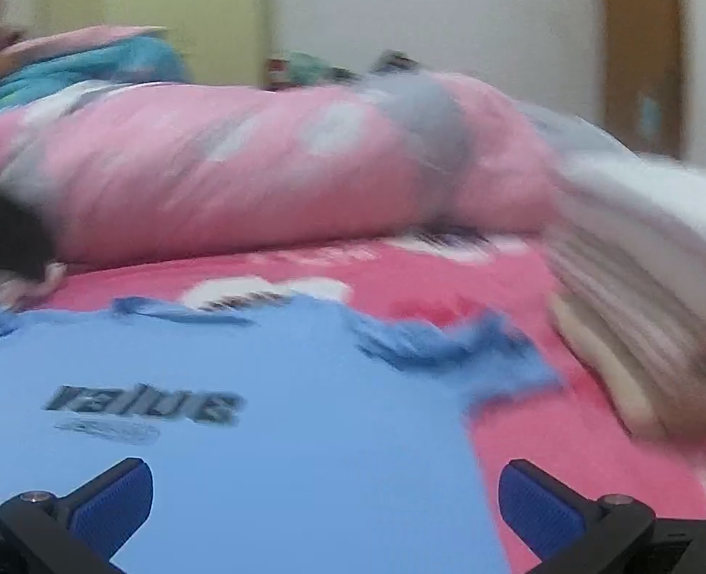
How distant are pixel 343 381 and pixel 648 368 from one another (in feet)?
0.810

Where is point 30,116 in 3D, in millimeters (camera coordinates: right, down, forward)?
(-521, -298, 755)

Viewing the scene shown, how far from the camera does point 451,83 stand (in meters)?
0.853

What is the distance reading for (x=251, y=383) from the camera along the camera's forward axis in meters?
0.451

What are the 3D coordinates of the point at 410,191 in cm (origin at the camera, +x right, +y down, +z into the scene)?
(8.6, -14.2, 79.7)

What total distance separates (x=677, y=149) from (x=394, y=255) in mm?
1571

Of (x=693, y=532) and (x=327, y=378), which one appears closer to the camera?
(x=693, y=532)

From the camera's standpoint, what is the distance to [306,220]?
2.523ft

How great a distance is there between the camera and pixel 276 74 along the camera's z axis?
239.4 cm

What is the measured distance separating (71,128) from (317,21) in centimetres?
210.4

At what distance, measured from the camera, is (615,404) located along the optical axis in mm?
400

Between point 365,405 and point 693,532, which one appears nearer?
point 693,532

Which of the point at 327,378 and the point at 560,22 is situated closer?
the point at 327,378

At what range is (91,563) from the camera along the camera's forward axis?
63 millimetres

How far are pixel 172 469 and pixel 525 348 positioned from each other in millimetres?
324

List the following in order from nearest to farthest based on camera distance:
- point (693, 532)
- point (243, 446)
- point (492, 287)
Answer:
point (693, 532), point (243, 446), point (492, 287)

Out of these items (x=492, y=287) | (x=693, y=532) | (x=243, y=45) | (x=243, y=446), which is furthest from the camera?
(x=243, y=45)

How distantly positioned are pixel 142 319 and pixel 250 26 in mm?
2083

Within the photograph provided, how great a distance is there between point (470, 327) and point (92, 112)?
0.677 m

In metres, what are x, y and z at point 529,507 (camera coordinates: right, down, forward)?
(0.040, 0.048, 0.109)

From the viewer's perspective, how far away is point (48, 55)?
42.80 inches

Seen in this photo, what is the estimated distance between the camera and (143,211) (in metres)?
0.715

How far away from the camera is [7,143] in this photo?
71.9cm
